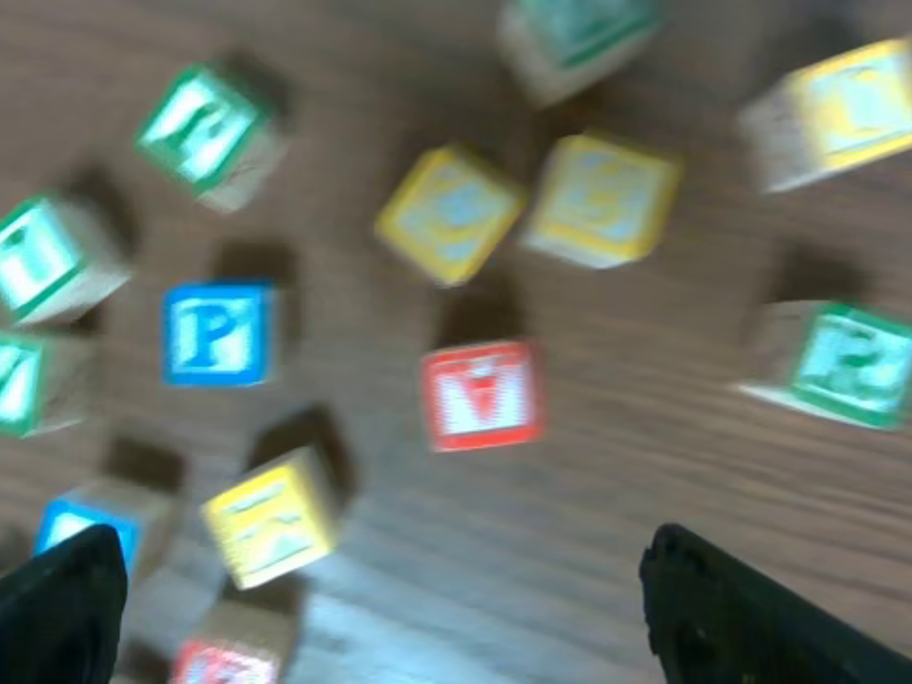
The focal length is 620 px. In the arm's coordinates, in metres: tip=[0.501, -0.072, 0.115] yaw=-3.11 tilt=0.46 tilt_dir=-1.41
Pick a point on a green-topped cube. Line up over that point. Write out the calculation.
Green-topped cube: at (836, 354)
Going straight down, the gripper lands at: (397, 439)
Offset right in the image: about 0.125 m
Offset up in the image: about 0.031 m
Image right, in the arm's axes = (cos(yaw), sin(yaw)) = (cos(-3.11), sin(-3.11)) = (-1.000, -0.032)
Image up, in the arm's axes = (-sin(yaw), cos(yaw)) = (0.032, -1.000)
Move = offset right * image right + offset up * image up = 0.125 * (-1.000, -0.032) + 0.031 * (0.032, -1.000) = (-0.124, -0.035) m
Target = tip + move = (0.501, -0.072) + (-0.124, -0.035) = (0.377, -0.107) m
Distance to move = sqrt((-0.124)^2 + (-0.035)^2) = 0.129 m
Lined up before moving (within 0.02 m)? 0.129 >= 0.02, so no
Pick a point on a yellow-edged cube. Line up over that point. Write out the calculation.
Yellow-edged cube: at (274, 515)
Going straight down, the gripper lands at: (397, 439)
Offset right in the image: about -0.037 m
Offset up in the image: about -0.019 m
Image right, in the arm's axes = (cos(yaw), sin(yaw)) = (cos(-3.11), sin(-3.11)) = (-1.000, -0.032)
Image up, in the arm's axes = (-sin(yaw), cos(yaw)) = (0.032, -1.000)
Move = offset right * image right + offset up * image up = -0.037 * (-1.000, -0.032) + (-0.019) * (0.032, -1.000) = (0.036, 0.020) m
Target = tip + move = (0.501, -0.072) + (0.036, 0.020) = (0.537, -0.052) m
Distance to move = sqrt(0.036^2 + 0.020^2) = 0.041 m
Lined up before moving (within 0.02 m)? 0.041 >= 0.02, so no
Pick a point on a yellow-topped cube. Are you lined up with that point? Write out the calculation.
Yellow-topped cube: at (453, 209)
Going straight down, the gripper lands at: (397, 439)
Offset right in the image: about 0.016 m
Offset up in the image: about 0.073 m
Image right, in the arm's axes = (cos(yaw), sin(yaw)) = (cos(-3.11), sin(-3.11)) = (-1.000, -0.032)
Image up, in the arm's axes = (-sin(yaw), cos(yaw)) = (0.032, -1.000)
Move = offset right * image right + offset up * image up = 0.016 * (-1.000, -0.032) + 0.073 * (0.032, -1.000) = (-0.014, -0.074) m
Target = tip + move = (0.501, -0.072) + (-0.014, -0.074) = (0.487, -0.146) m
Distance to move = sqrt((-0.014)^2 + (-0.074)^2) = 0.075 m
Lined up (within 0.02 m)? 0.075 >= 0.02, so no
